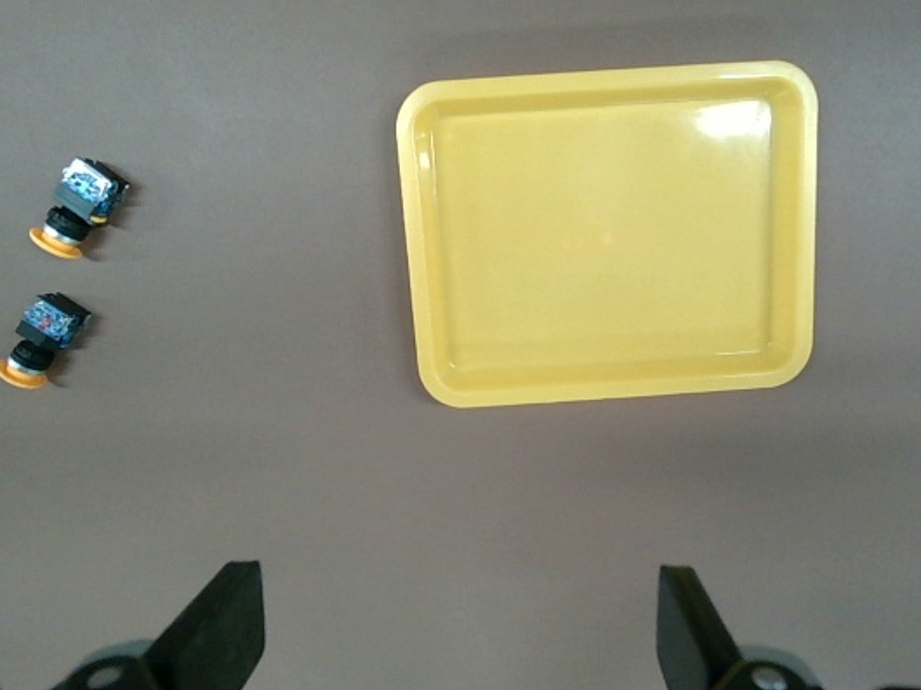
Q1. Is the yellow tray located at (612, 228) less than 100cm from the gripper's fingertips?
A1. yes

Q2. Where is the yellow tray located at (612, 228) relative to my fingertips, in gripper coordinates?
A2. right: 10.0cm, up: 10.3cm, forward: 42.0cm

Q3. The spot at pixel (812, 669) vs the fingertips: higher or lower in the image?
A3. lower

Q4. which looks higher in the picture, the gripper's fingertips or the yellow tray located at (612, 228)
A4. the yellow tray located at (612, 228)

